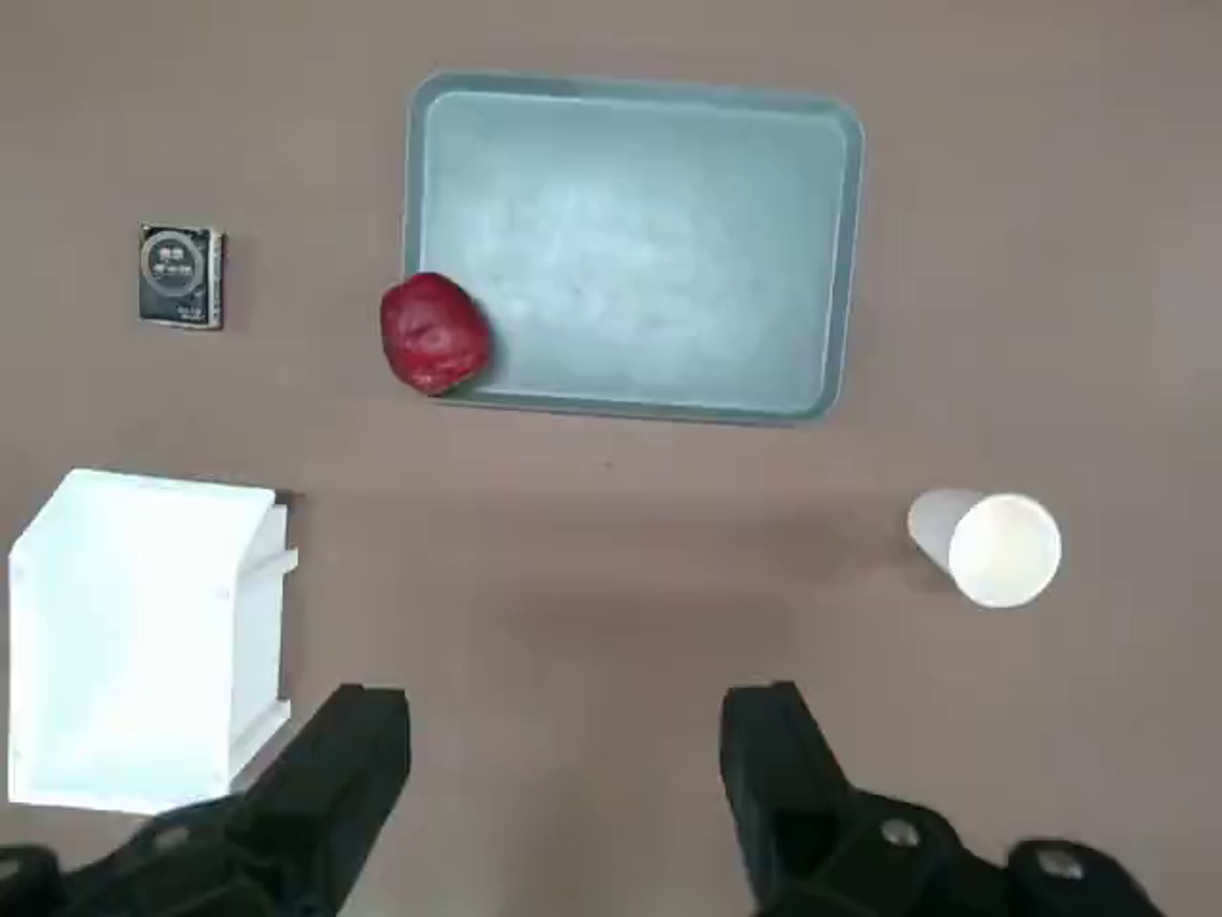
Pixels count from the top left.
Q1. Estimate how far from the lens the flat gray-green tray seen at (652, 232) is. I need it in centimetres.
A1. 57.8 cm

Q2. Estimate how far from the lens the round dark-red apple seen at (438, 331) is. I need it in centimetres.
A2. 52.3 cm

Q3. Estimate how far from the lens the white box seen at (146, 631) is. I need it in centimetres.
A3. 56.6 cm

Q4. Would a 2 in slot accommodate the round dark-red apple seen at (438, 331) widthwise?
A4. no

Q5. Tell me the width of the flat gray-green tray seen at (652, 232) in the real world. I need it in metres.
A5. 0.352 m

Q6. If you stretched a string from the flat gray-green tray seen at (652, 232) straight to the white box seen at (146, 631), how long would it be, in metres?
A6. 0.500 m

